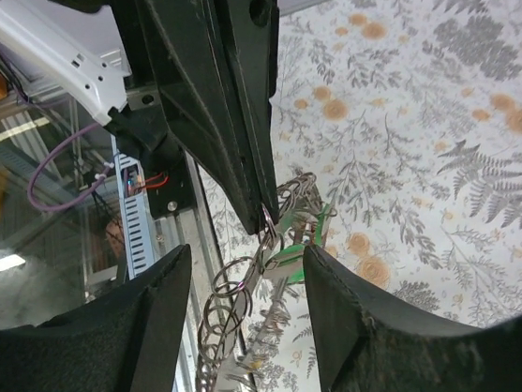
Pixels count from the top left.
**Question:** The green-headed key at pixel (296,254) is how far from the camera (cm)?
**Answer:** 15.9 cm

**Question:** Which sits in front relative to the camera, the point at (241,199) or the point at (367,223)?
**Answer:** the point at (241,199)

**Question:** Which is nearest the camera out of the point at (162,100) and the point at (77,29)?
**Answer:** the point at (162,100)

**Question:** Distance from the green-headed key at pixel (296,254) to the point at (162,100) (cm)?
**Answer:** 9.7 cm

